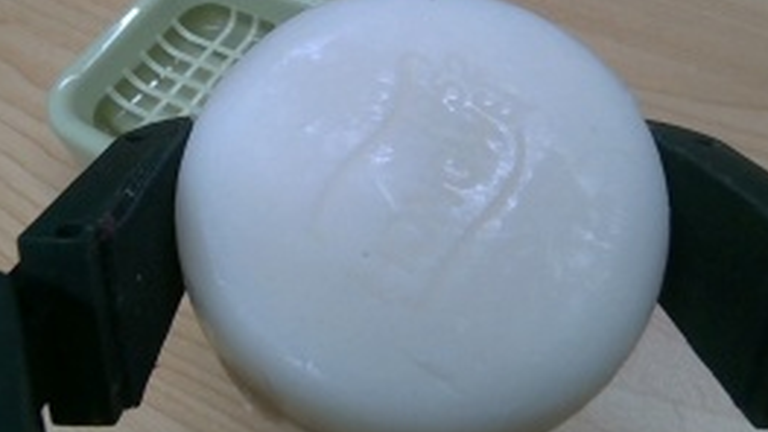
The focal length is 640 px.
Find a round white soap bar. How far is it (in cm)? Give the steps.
Pixel: (424, 202)
Endpoints: (179, 226), (667, 226)
Size in the image = 667 - 179 = 488 px
Physical size: about 6.1 cm
Distance from the camera = focal length * physical size / size in the image = 640 * 6.1 / 488 = 8.0 cm
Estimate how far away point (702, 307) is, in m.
0.081
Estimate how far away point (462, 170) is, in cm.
7.7
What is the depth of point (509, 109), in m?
0.080
